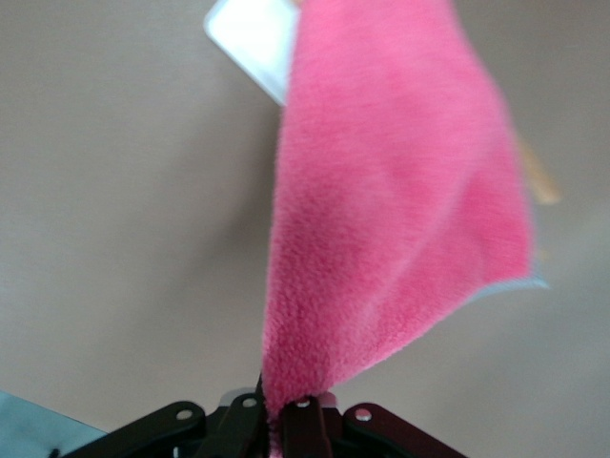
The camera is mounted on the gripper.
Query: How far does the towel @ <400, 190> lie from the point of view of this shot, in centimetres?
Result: Looks like 22cm.
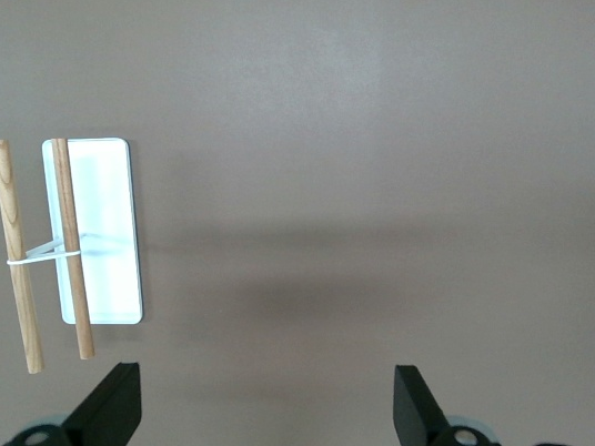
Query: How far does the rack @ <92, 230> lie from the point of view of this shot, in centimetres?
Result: Looks like 54cm.
